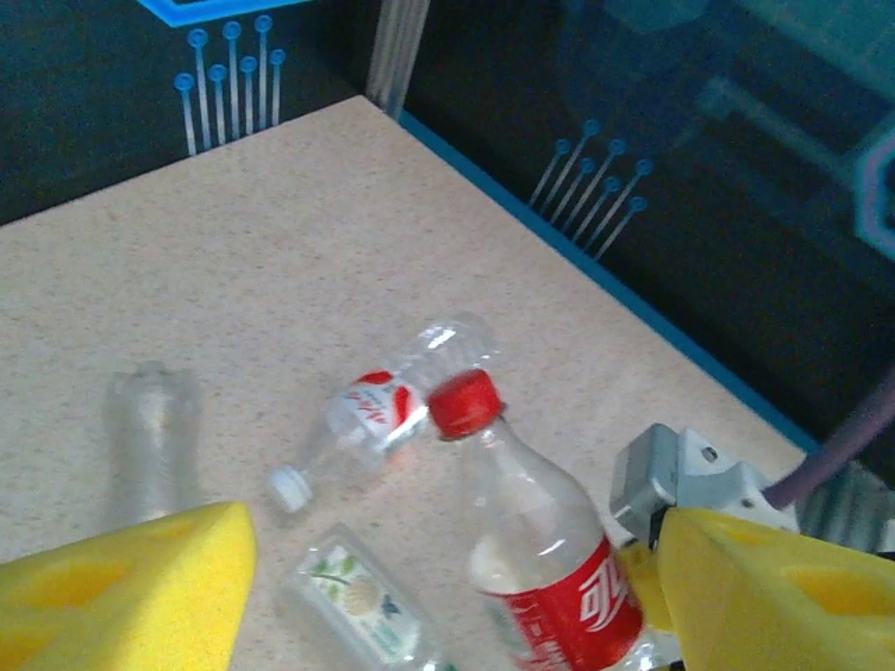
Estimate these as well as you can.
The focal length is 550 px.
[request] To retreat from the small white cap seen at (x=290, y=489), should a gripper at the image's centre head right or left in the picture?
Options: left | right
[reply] right
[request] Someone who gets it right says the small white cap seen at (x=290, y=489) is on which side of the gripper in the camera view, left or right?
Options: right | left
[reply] left
